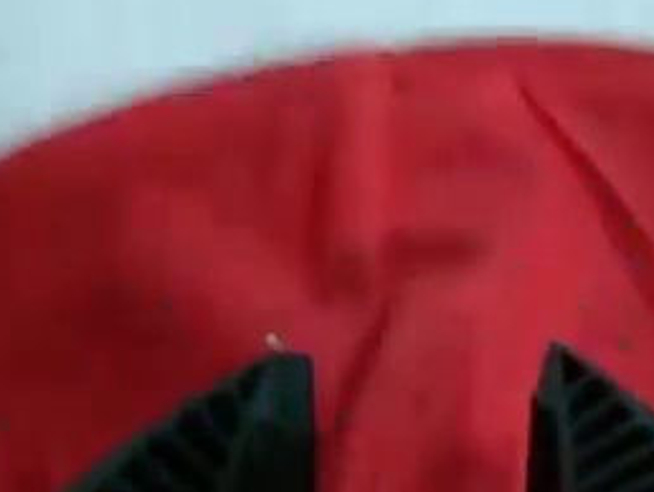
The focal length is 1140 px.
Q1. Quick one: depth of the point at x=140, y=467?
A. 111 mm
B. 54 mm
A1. A

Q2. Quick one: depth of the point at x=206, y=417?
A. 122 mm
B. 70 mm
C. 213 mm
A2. A

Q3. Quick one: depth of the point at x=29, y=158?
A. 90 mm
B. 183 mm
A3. B

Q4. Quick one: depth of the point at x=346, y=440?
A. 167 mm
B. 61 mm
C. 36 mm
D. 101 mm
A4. A

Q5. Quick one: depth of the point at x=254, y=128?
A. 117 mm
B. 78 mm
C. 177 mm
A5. C

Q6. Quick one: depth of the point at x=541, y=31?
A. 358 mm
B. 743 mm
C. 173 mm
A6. C

